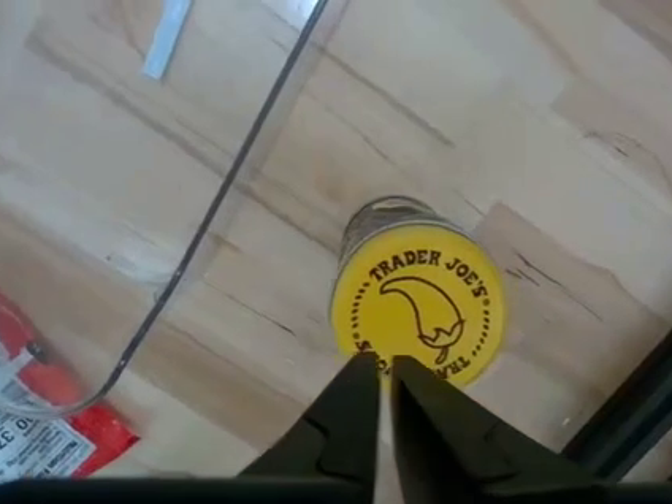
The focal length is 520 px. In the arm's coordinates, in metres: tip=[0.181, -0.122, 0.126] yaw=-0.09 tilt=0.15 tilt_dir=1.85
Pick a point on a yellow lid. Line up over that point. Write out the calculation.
Yellow lid: pixel (417, 303)
Where the gripper would land: (382, 325)
Gap right in the image ≈ 0.009 m
Gap up in the image ≈ 0.007 m
Image right, in the arm's axes = (cos(yaw), sin(yaw)) = (cos(-0.09), sin(-0.09)) = (0.996, -0.090)
Image up, in the arm's axes = (-sin(yaw), cos(yaw)) = (0.090, 0.996)
Move = gap right × image right + gap up × image up = 0.009 × (0.996, -0.090) + 0.007 × (0.090, 0.996) = (0.010, 0.006) m
New position = tip + move = (0.181, -0.122) + (0.010, 0.006) = (0.191, -0.116) m
Length of the move = √(0.010² + 0.006²) = 0.012 m
Lined up before the move (within 0.02 m)? 0.012 < 0.02, so yes
